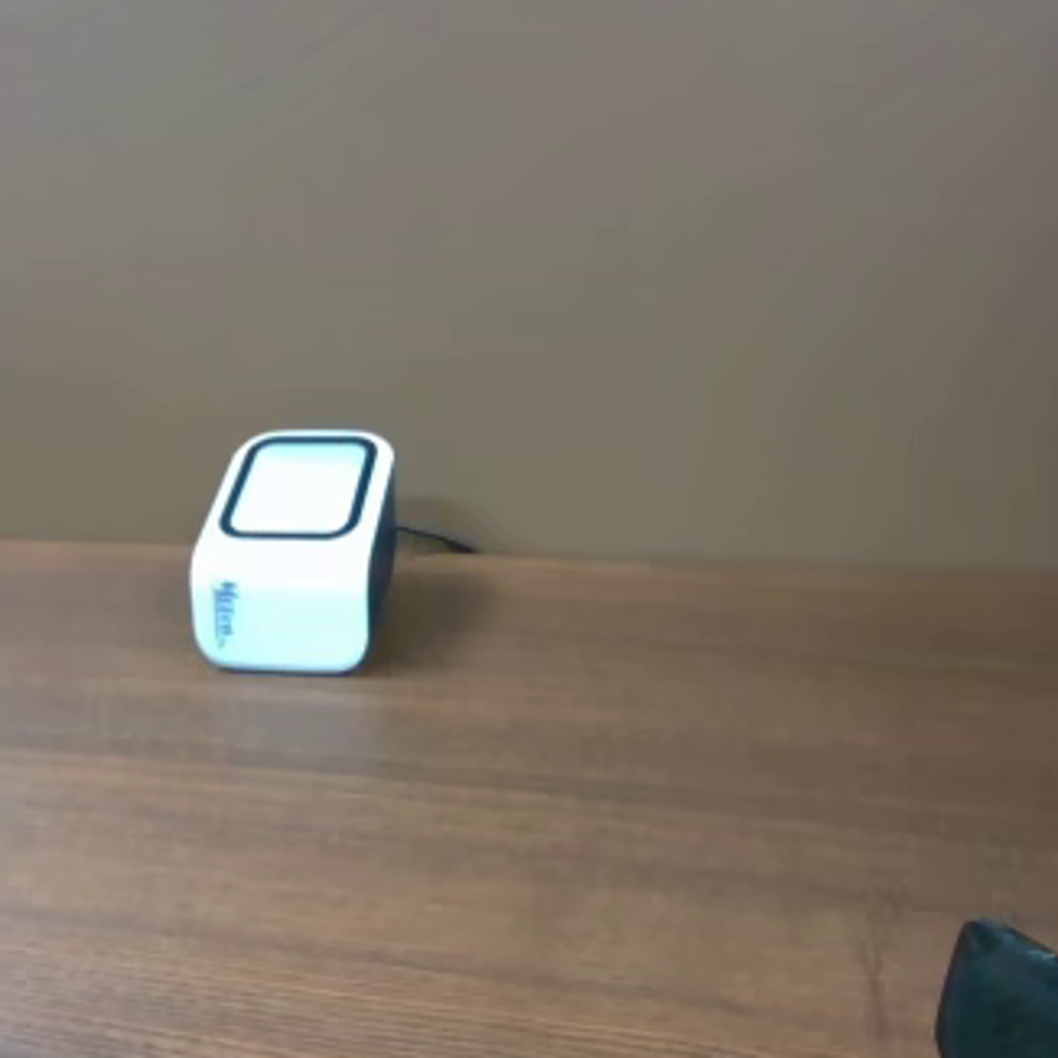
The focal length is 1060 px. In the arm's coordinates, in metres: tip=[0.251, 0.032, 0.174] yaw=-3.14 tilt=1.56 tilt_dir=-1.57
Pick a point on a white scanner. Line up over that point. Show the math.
White scanner: pixel (294, 551)
Spot straight below the gripper: below the picture
Offset right in the picture ~ -0.076 m
Offset up in the picture ~ 0.399 m
Picture right, in the arm's axes = (cos(yaw), sin(yaw)) = (cos(-3.14), sin(-3.14)) = (-1.000, -0.002)
Picture up, in the arm's axes = (-sin(yaw), cos(yaw)) = (0.002, -1.000)
Move = offset right * picture right + offset up * picture up = -0.076 * (-1.000, -0.002) + 0.399 * (0.002, -1.000) = (0.077, -0.399) m
New position = tip + move = (0.251, 0.032) + (0.077, -0.399) = (0.328, -0.367) m
Distance to move = sqrt(0.077**2 + (-0.399)**2) = 0.406 m
Lined up before moving (within 0.02 m)? 0.406 >= 0.02, so no
